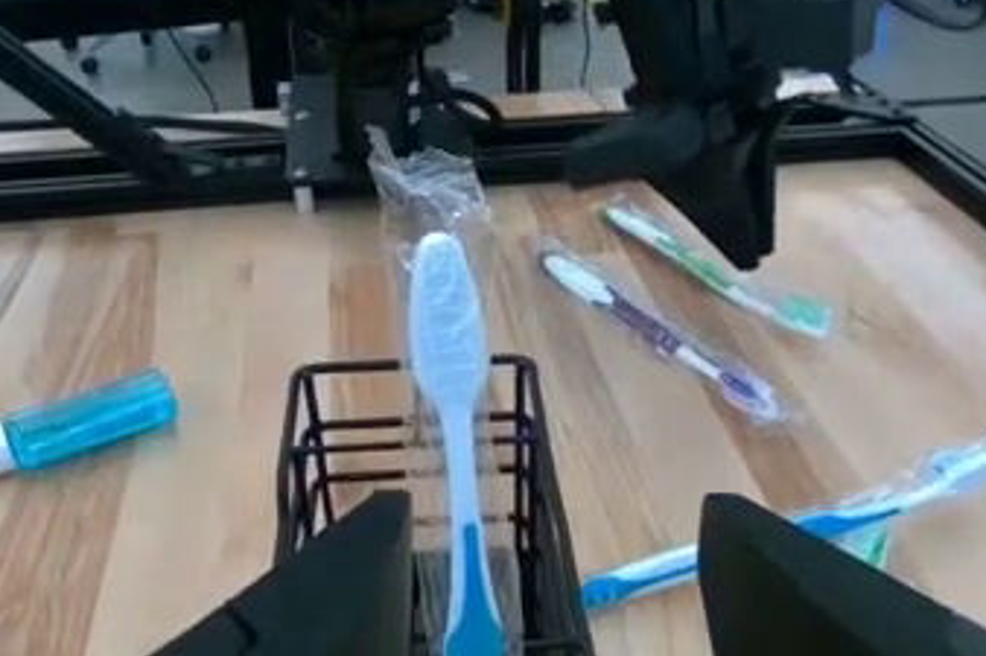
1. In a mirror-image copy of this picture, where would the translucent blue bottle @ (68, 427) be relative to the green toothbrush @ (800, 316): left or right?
right
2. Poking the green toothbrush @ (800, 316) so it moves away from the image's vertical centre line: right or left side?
left
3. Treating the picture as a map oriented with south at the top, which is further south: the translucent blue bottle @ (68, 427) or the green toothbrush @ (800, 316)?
the green toothbrush
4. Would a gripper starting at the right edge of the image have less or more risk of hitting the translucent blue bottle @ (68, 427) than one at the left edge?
less
